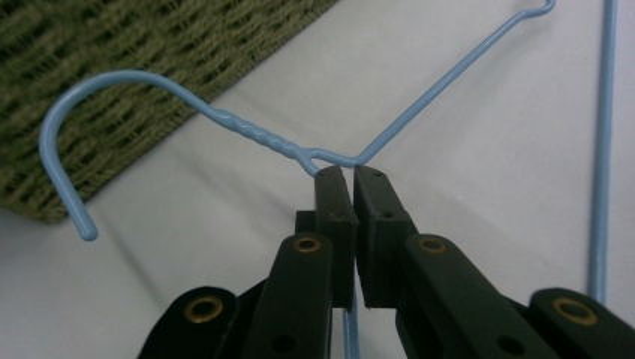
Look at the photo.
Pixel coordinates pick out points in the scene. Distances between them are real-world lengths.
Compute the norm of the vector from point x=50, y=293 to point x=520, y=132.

Around 23.3 cm.

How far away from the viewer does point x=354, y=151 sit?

16.1 cm or so.

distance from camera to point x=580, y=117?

Its depth is about 15.1 cm.

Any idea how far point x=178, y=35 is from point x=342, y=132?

Roughly 9.2 cm.

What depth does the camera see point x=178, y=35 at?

Roughly 15.6 cm from the viewpoint.

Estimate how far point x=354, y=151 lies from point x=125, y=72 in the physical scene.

The distance is about 10.9 cm.

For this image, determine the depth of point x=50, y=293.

That's 15.1 cm.

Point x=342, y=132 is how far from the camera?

16.7 cm.

